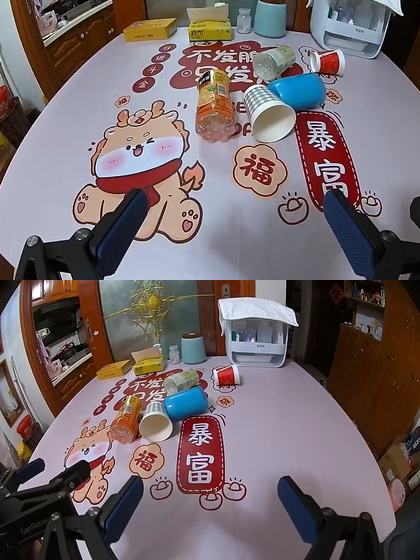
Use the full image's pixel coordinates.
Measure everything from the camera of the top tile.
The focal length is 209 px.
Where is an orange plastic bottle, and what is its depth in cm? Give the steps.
Pixel: (212, 104)
Endpoints: (196, 106), (231, 104)
Size in the image = sqrt((231 - 196)**2 + (106 - 104)**2) = 35 px
True size ~ 5.3 cm
Distance from the camera = focal length * true size / size in the image = 209 * 5.3 / 35 = 31.6 cm
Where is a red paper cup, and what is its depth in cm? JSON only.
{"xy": [328, 62], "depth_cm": 45.9}
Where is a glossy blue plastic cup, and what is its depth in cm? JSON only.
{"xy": [299, 89], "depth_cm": 35.5}
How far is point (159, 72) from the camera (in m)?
0.484
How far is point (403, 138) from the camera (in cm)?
35.0
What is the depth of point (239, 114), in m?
0.381
